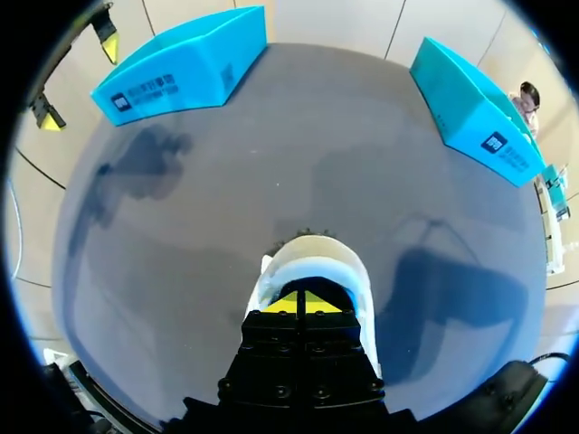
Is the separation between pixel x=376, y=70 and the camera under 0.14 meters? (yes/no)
no
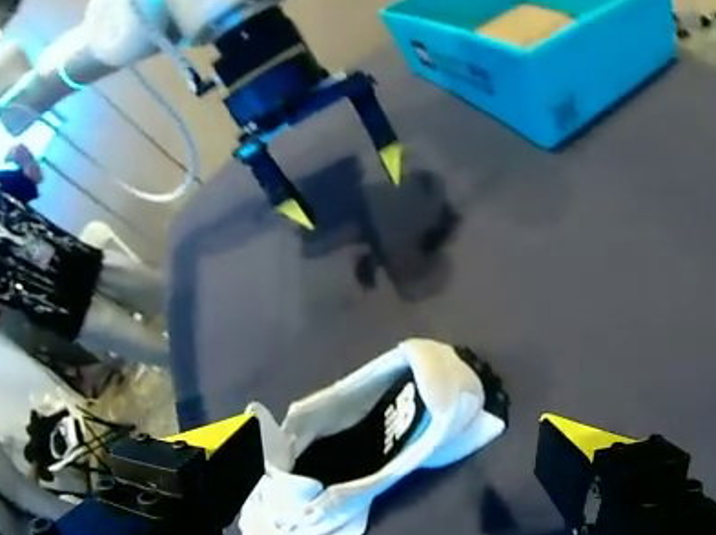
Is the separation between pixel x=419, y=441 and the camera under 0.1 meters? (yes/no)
no
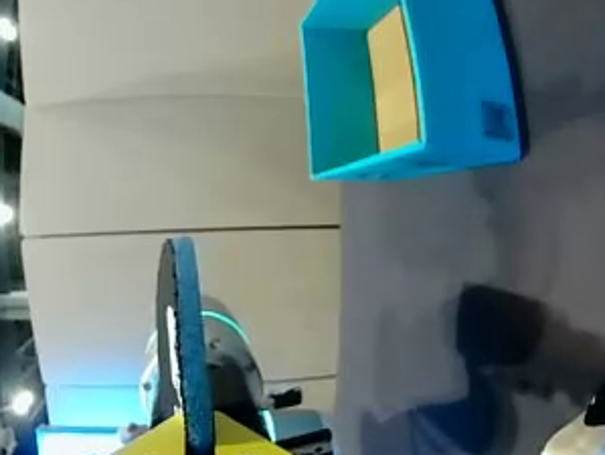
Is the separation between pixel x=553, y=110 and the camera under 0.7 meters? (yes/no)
yes
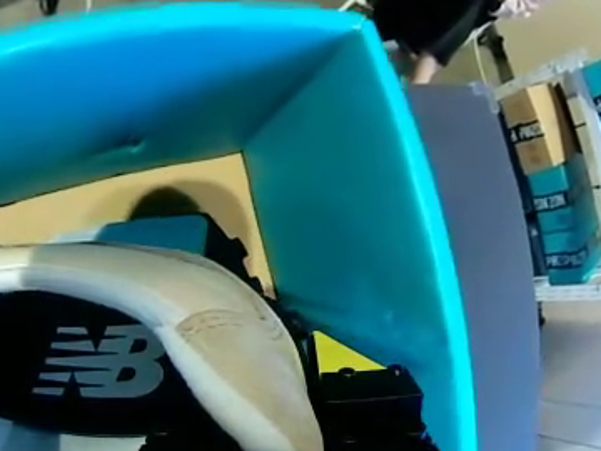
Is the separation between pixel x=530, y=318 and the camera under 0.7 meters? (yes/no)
yes
